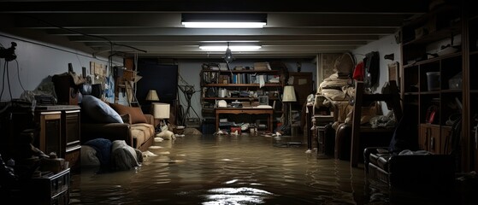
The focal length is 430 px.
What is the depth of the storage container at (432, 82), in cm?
546.1
